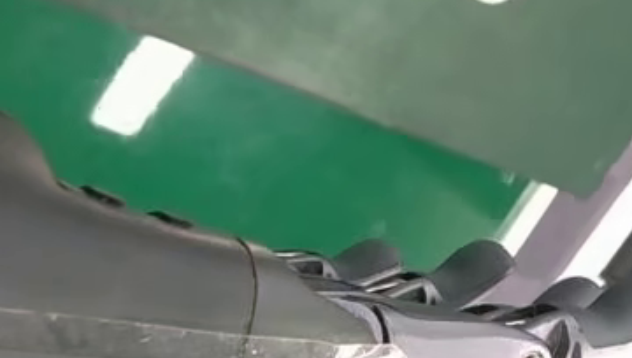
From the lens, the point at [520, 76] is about 0.516m away.
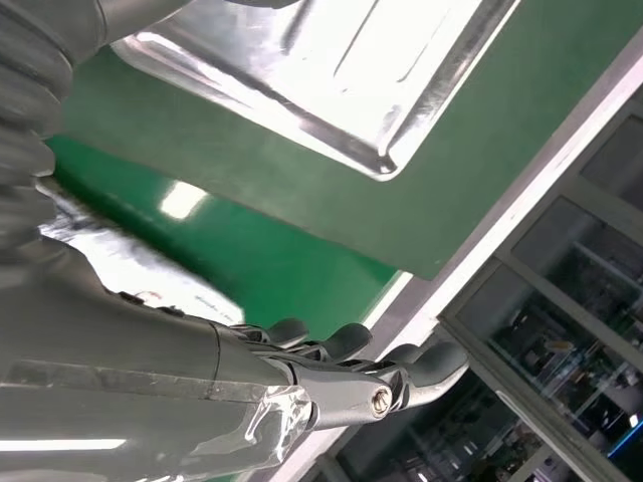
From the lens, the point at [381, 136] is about 0.318m away.
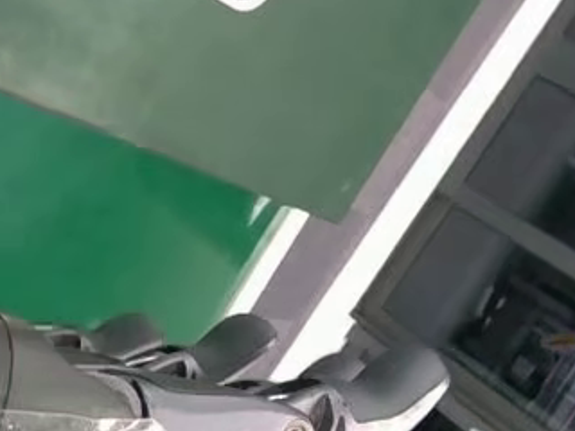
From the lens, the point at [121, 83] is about 0.436m away.
